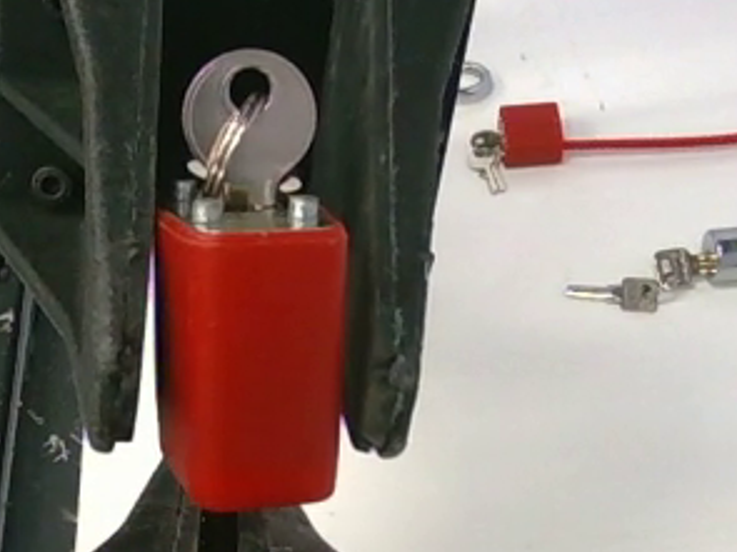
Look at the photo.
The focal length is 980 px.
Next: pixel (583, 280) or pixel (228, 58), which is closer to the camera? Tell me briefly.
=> Pixel (228, 58), it seems.
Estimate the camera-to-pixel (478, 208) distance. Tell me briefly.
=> Roughly 53.0 centimeters.
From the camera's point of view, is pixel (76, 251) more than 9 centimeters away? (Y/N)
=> Y
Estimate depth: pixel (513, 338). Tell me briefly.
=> About 47.3 centimeters.
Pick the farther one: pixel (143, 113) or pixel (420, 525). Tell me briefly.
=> That's pixel (420, 525).
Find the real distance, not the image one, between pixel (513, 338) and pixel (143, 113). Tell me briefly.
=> Approximately 37.6 centimeters.
